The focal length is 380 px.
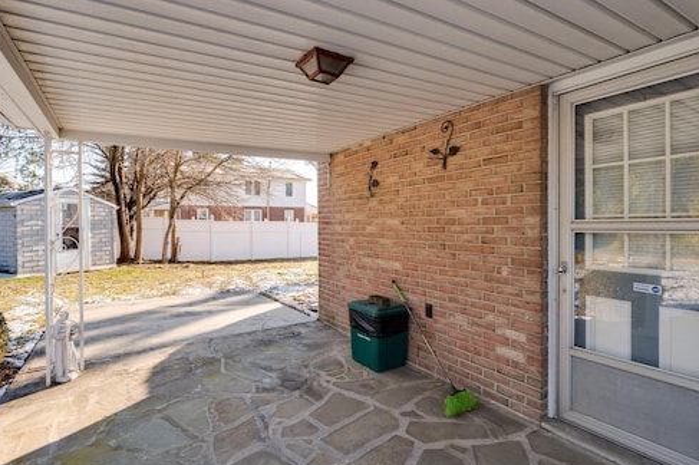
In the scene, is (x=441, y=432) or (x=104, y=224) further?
(x=104, y=224)

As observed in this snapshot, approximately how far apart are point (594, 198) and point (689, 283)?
2.67ft

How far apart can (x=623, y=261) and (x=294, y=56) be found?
2787 millimetres

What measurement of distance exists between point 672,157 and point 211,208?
20.2 m

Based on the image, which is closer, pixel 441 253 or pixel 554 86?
pixel 554 86

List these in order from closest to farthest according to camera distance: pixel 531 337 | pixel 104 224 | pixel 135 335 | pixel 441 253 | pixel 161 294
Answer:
pixel 531 337, pixel 441 253, pixel 135 335, pixel 161 294, pixel 104 224

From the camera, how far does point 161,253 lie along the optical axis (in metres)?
14.7

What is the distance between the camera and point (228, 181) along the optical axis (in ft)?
48.5

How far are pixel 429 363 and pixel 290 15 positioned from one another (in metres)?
3.62

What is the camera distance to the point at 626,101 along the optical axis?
2.84 m

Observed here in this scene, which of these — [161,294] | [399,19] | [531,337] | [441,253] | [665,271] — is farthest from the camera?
[161,294]

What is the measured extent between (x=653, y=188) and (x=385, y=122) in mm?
2450

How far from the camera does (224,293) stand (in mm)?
8792

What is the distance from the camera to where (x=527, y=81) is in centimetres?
306

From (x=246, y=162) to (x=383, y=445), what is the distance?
43.7 ft

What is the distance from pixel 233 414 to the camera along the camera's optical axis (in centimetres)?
332

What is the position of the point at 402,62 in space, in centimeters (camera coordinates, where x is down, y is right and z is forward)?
(-119, 37, 264)

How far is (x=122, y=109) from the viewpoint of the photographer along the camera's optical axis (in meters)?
3.46

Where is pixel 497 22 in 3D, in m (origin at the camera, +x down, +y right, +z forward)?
(-1.18, 0.82, 2.13)

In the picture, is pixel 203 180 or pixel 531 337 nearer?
pixel 531 337

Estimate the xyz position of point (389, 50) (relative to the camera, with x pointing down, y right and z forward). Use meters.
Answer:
(-1.18, 0.26, 2.45)

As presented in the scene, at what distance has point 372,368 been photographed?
4.26 meters

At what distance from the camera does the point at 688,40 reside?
2410 mm
